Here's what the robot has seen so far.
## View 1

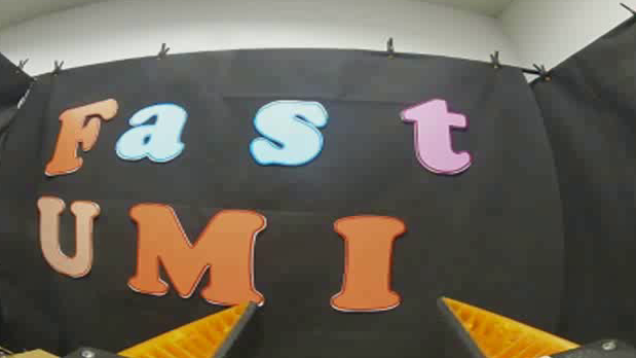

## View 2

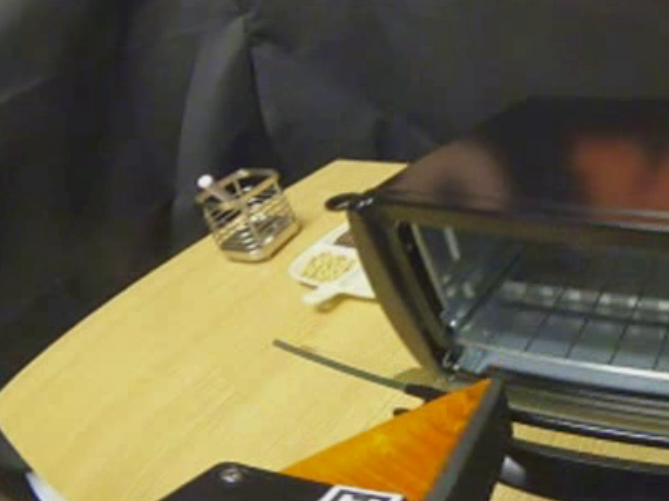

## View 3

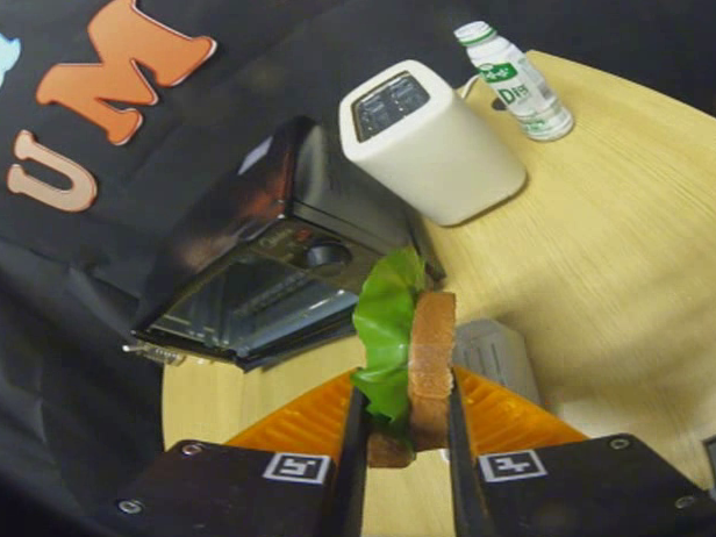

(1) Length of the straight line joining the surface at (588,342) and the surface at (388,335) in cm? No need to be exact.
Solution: about 20 centimeters
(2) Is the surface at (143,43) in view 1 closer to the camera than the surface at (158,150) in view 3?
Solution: no
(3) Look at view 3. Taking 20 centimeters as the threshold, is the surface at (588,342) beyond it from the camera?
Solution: yes
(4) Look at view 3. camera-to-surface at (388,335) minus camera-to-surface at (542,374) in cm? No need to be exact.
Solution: about -12 centimeters
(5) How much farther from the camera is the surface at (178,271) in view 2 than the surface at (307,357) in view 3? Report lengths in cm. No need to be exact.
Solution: 36 centimeters
